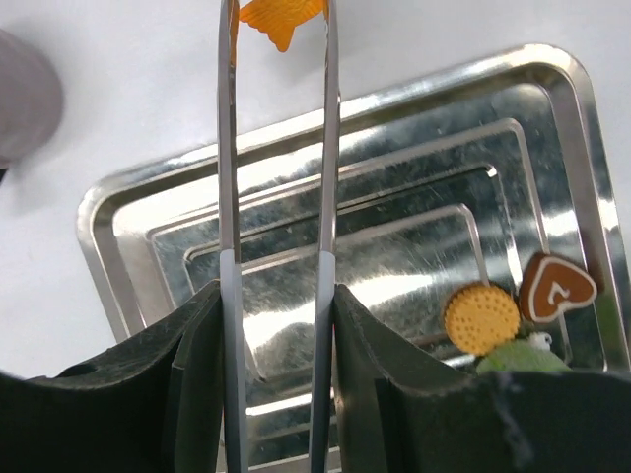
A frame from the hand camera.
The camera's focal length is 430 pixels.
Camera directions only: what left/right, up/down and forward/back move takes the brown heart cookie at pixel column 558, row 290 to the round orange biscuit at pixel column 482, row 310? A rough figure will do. Left: 2 inches; down: 1 inch; forward: 0 inches.
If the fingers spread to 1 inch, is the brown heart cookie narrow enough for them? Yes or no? No.
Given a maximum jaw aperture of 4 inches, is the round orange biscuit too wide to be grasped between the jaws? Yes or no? No.
